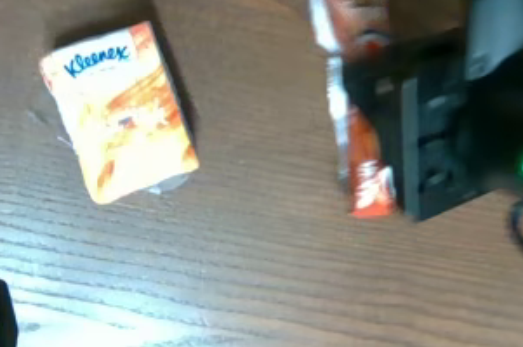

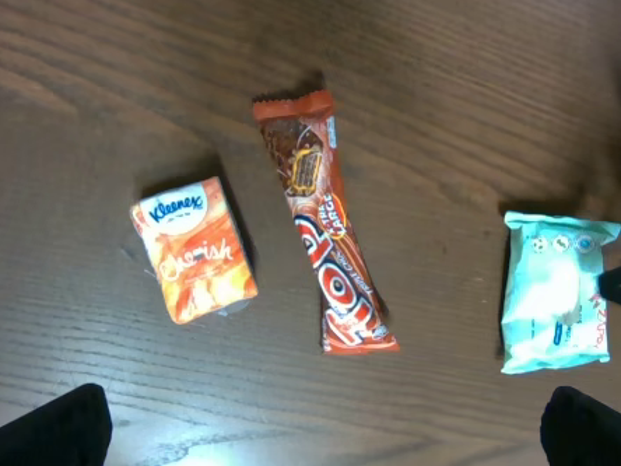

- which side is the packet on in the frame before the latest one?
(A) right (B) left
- (B)
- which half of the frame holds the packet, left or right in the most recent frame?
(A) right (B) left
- (A)
